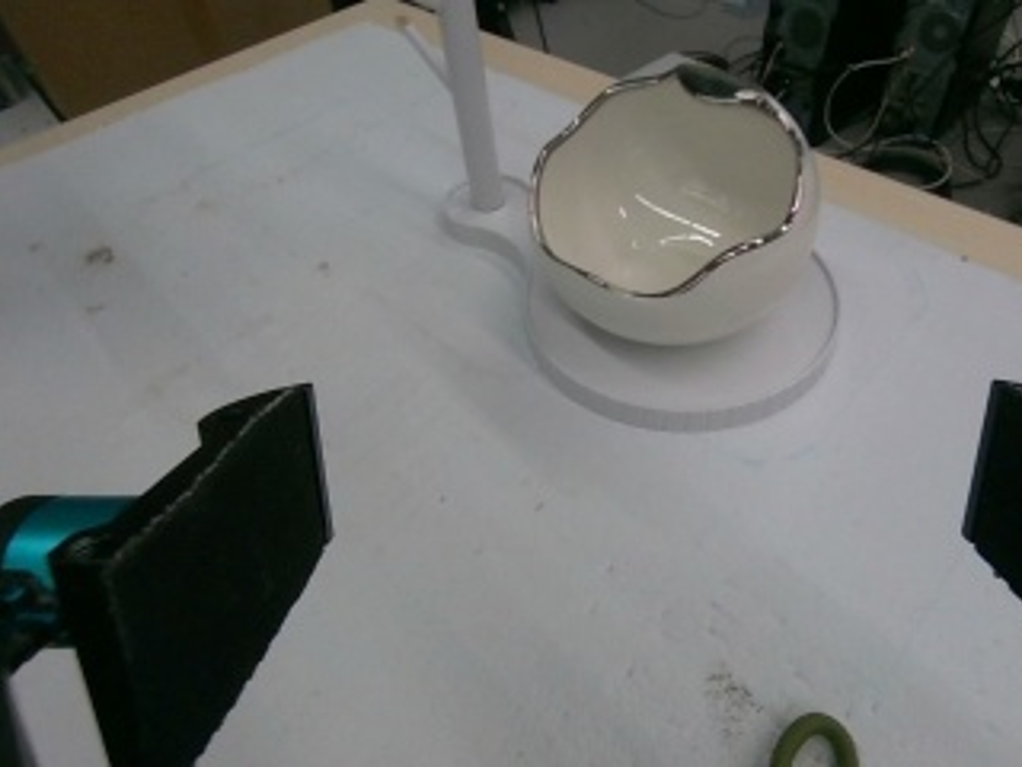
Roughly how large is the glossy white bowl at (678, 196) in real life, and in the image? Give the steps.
Physical size: about 12.4 cm
Edges: (531, 204), (816, 204)
Apparent size = 816 - 531 = 285 px
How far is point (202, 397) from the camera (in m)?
0.36
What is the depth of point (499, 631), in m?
0.27
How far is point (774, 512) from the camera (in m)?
0.29
